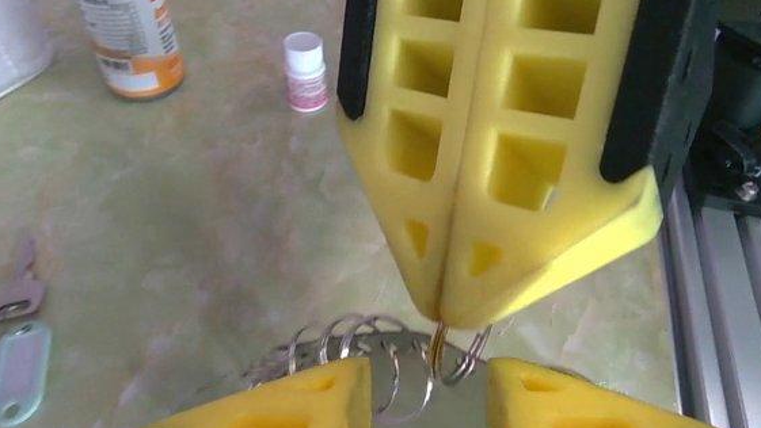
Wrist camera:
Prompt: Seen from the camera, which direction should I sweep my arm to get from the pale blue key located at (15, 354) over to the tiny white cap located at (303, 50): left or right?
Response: right

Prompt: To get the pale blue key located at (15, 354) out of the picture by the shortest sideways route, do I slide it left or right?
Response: left

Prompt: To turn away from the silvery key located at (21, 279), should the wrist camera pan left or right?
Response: right

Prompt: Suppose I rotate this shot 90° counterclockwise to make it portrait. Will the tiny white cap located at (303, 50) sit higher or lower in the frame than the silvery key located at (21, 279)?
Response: higher

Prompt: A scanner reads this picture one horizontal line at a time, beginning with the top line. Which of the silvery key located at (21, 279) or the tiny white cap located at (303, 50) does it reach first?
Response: the tiny white cap

